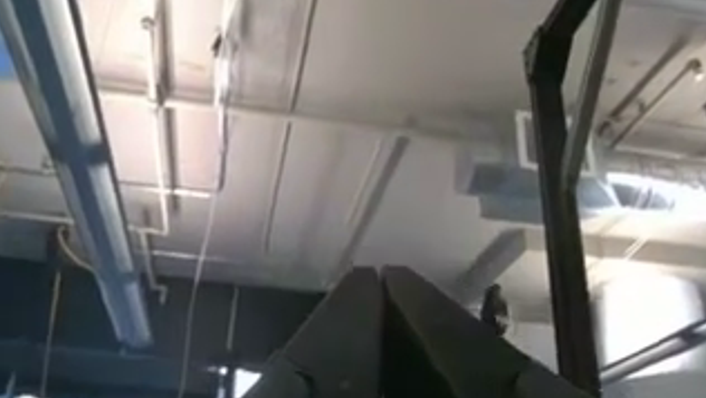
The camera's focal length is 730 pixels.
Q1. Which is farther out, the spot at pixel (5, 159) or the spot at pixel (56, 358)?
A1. the spot at pixel (56, 358)

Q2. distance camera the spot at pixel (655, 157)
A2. 3.2 m

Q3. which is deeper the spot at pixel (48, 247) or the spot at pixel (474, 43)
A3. the spot at pixel (48, 247)

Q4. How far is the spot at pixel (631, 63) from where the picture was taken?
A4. 2.9 m

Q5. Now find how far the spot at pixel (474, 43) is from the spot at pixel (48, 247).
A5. 3.1 m

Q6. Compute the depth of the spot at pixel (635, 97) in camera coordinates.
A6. 3.0 m

